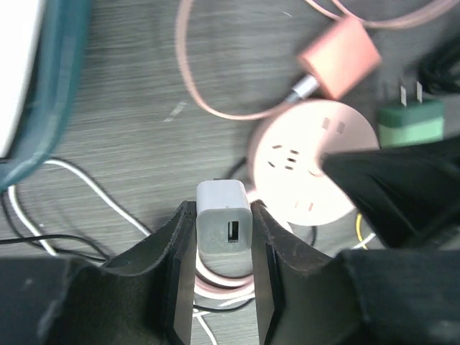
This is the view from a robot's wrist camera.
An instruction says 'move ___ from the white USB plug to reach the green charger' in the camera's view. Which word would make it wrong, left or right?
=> left
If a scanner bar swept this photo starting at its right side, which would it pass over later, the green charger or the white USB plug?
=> the white USB plug
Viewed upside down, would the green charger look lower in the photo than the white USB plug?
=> yes
